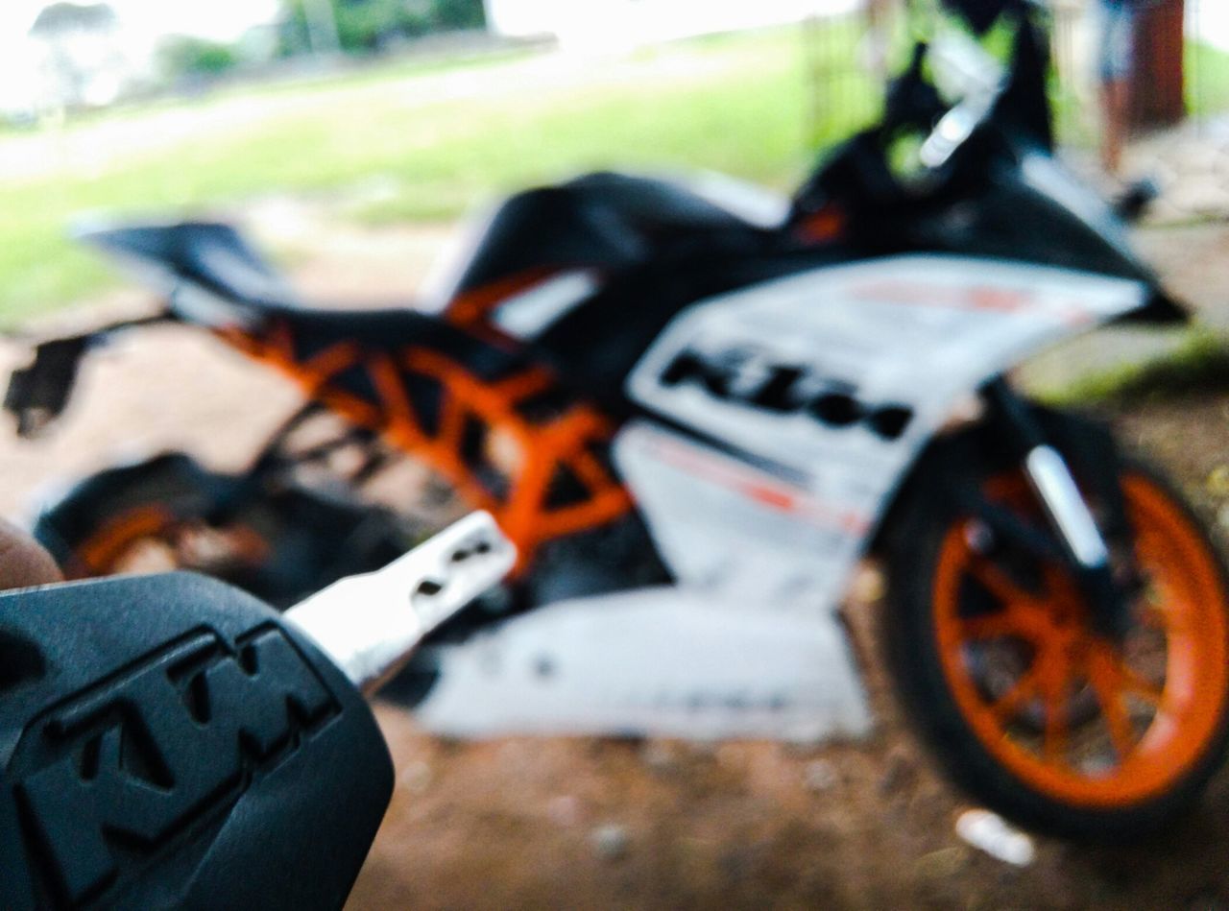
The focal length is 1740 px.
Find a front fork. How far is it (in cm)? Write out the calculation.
Pixel: (1061, 508)
Edges: (997, 380), (1124, 634)
Span in the image = √((1124 − 997)² + (634 − 380)²) = 284 px
Real span ≈ 38.9 cm
Distance from the camera = focal length × real span ÷ span in the image = 1740 × 38.9 ÷ 284 = 238.3 cm
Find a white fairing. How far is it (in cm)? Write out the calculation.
Pixel: (762, 498)
Edges: (492, 734), (988, 262)
Span in the image = √((988 − 492)² + (734 − 262)²) = 685 px
Real span ≈ 95.3 cm
Distance from the camera = focal length × real span ÷ span in the image = 1740 × 95.3 ÷ 685 = 242.1 cm
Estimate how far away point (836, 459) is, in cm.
239.4
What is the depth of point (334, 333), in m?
2.57
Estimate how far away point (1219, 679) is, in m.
2.46
